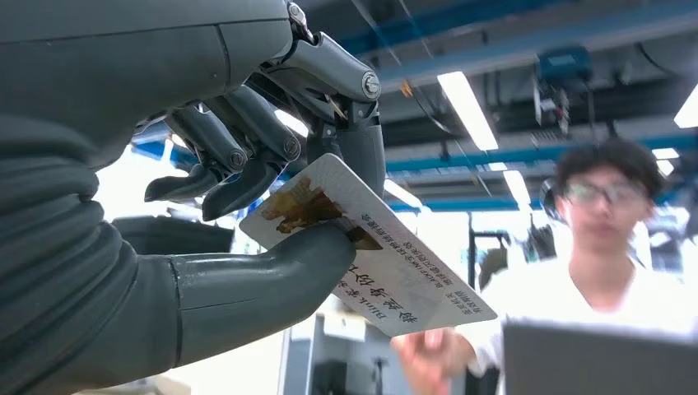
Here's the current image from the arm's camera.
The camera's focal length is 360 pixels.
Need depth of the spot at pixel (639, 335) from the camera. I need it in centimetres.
Around 23.9 cm.
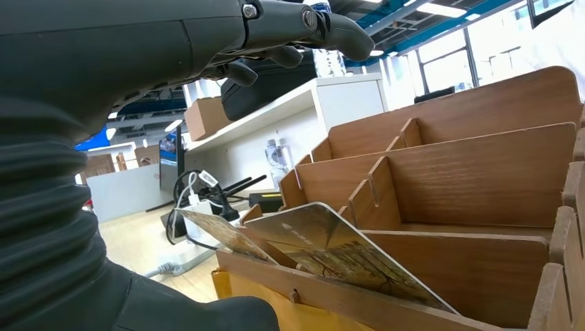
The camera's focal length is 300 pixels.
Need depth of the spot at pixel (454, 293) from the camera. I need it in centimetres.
Around 11.6 cm.
